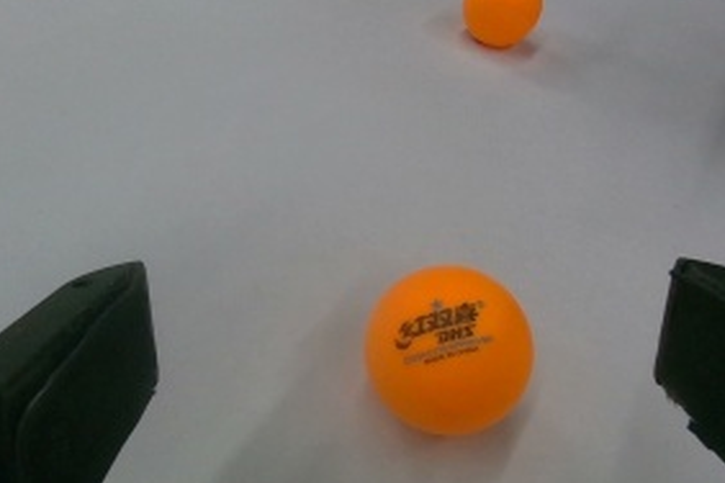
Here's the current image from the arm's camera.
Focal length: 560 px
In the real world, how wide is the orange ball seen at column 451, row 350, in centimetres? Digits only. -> 3.7
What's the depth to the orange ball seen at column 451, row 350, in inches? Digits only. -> 4.6
